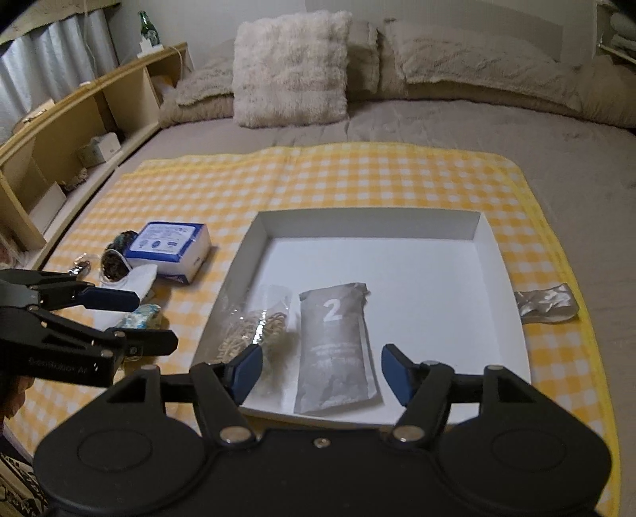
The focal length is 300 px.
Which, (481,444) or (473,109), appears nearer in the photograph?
(481,444)

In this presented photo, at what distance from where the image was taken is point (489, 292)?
32.0 cm

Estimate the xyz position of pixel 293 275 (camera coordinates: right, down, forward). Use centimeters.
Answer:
(-4.1, -0.1, 38.6)

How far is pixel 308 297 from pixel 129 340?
20.9 centimetres

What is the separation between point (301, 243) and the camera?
42.1 cm

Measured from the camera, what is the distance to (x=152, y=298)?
391 millimetres

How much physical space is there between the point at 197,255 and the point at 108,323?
16.8 cm

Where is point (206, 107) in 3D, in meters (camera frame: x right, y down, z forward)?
(-0.406, -0.575, 0.834)

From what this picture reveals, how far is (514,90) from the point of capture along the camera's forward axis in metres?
0.67

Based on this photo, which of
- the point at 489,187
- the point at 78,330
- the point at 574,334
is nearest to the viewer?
the point at 78,330

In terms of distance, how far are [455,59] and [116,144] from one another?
1151mm

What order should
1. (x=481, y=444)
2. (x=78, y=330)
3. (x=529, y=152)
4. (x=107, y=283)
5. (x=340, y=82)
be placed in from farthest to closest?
1. (x=340, y=82)
2. (x=529, y=152)
3. (x=107, y=283)
4. (x=78, y=330)
5. (x=481, y=444)

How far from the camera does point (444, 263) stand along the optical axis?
0.36m

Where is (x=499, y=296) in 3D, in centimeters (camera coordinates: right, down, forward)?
(19.6, 2.3, 29.2)

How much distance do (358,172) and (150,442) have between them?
0.55 metres

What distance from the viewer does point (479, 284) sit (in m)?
0.34

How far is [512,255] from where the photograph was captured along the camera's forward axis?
1.176ft

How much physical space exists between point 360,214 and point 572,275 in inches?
12.93

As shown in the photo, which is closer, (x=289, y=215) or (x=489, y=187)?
(x=289, y=215)

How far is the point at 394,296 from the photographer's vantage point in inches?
13.49

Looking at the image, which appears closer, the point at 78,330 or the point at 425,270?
the point at 78,330

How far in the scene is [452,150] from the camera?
0.56m

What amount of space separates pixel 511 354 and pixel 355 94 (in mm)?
848
